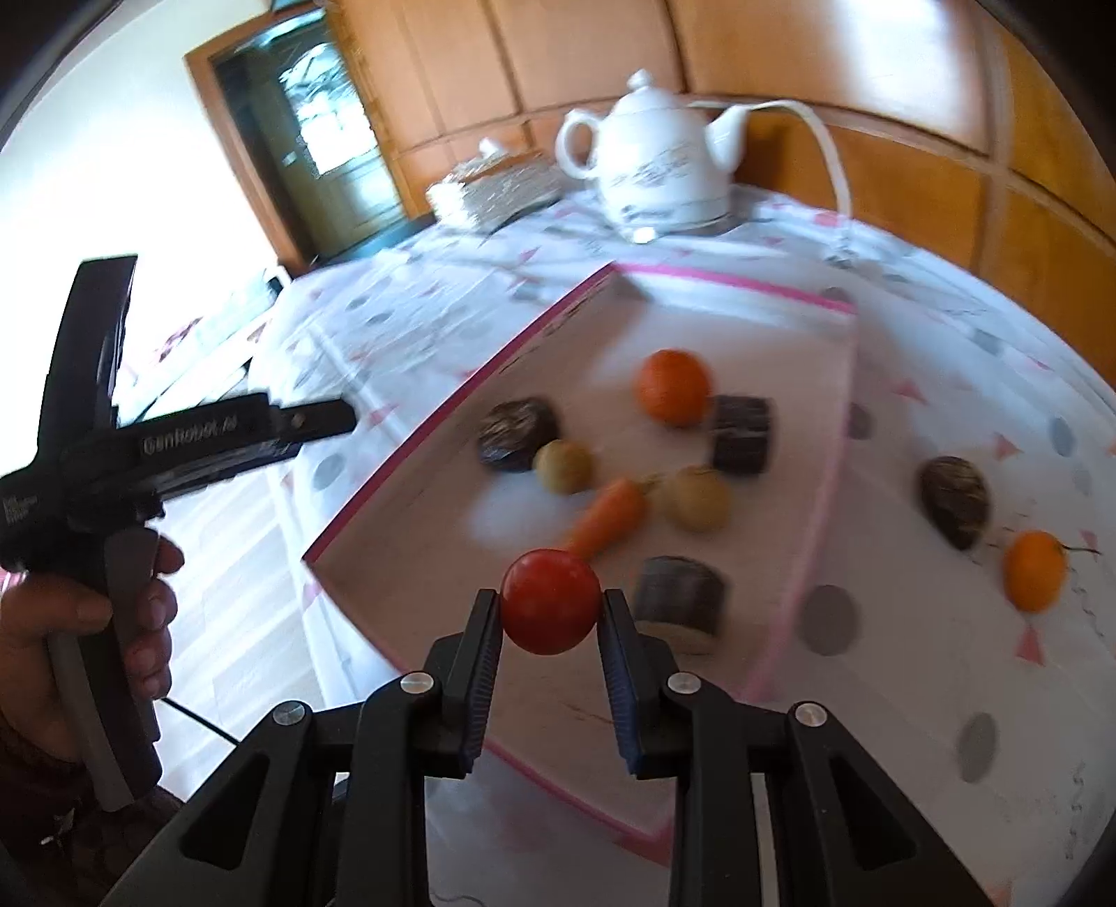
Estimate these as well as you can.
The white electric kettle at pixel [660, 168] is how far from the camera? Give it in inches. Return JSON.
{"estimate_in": 12.7}
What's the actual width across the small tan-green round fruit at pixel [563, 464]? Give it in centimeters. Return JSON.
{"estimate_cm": 2.7}
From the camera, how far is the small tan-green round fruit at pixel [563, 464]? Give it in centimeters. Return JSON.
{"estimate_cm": 18.7}
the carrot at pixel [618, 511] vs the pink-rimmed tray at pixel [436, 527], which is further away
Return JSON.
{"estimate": "pink-rimmed tray"}
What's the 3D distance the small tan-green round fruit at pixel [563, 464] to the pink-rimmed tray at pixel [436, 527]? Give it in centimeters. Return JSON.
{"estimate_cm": 7.3}
